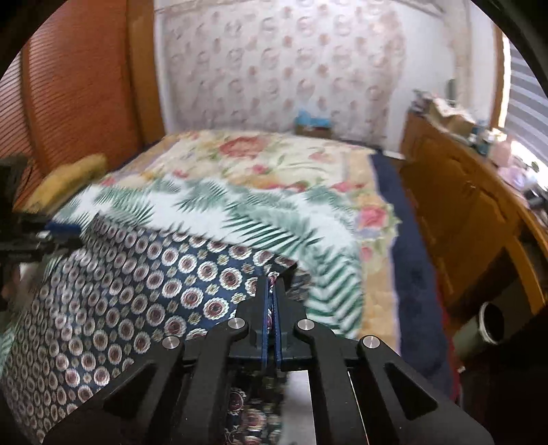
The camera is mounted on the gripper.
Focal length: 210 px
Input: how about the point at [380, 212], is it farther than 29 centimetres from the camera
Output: yes
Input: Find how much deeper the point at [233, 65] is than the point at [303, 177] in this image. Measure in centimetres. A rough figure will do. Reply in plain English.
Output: Estimated 65 centimetres.
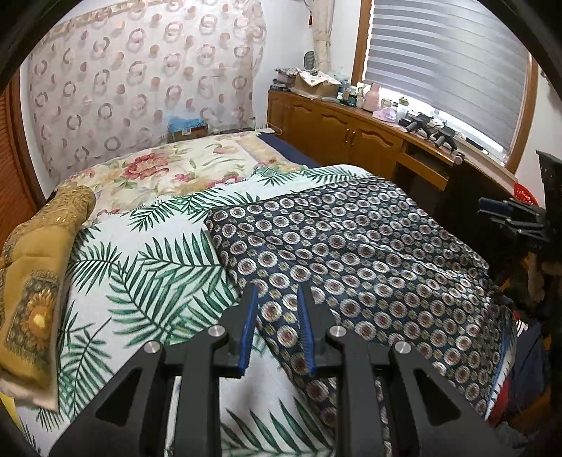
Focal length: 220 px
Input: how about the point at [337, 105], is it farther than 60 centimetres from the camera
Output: yes
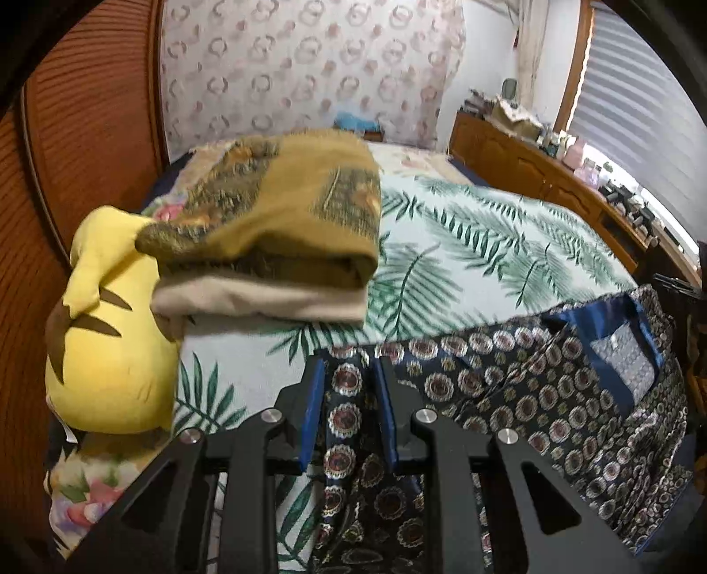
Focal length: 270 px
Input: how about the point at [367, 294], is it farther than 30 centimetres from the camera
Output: no
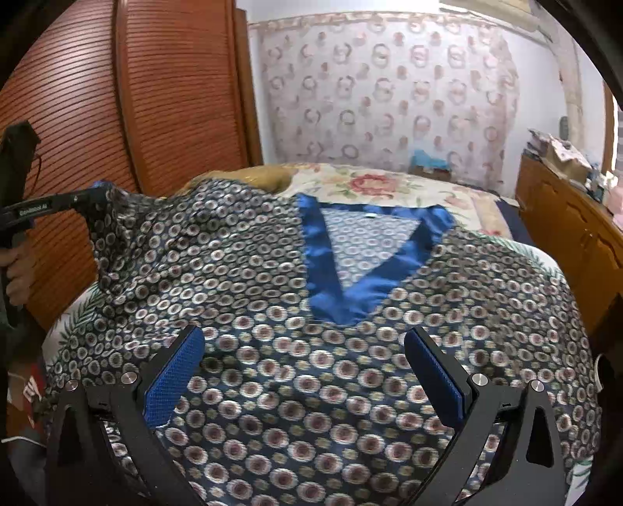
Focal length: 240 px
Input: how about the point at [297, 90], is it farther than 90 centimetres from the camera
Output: yes
